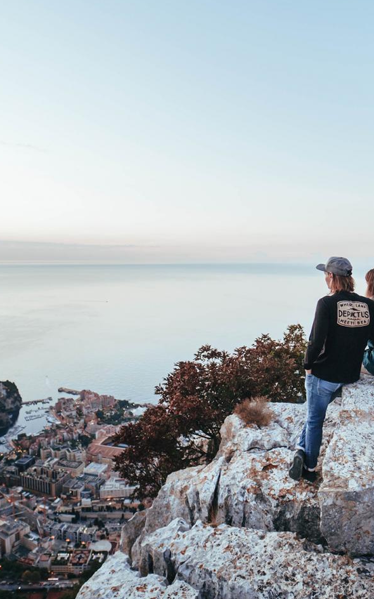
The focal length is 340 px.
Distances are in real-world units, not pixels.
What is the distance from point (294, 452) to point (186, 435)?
2.55 meters

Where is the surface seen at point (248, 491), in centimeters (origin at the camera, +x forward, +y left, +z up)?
(427, -78, -243)

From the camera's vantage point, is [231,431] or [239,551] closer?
[239,551]

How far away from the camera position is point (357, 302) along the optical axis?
3.71 meters

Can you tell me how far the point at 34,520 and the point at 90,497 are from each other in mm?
3627

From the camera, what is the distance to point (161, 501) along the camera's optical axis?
519 cm

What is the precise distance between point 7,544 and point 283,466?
1884 centimetres

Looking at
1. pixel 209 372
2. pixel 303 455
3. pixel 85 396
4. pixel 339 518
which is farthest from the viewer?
pixel 85 396

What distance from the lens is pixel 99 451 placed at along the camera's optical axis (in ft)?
93.0

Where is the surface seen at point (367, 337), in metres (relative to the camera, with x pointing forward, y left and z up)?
(3.83, -2.02, -0.44)

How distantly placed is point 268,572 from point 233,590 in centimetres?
38

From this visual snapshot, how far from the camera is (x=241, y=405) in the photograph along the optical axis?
20.0 feet

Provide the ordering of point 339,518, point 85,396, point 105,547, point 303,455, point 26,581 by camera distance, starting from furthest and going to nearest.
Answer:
point 85,396 > point 105,547 > point 26,581 > point 303,455 > point 339,518

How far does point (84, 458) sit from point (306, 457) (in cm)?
2752

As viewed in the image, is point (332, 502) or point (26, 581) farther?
point (26, 581)

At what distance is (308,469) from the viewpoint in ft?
13.9

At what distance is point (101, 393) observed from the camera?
43.3 m

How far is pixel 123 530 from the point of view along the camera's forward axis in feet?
18.5

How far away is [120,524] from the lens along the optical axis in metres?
19.6

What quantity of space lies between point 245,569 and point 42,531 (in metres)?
20.2

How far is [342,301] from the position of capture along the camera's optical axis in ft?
12.1

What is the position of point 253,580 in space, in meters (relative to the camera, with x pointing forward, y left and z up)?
(3.26, -0.65, -2.73)
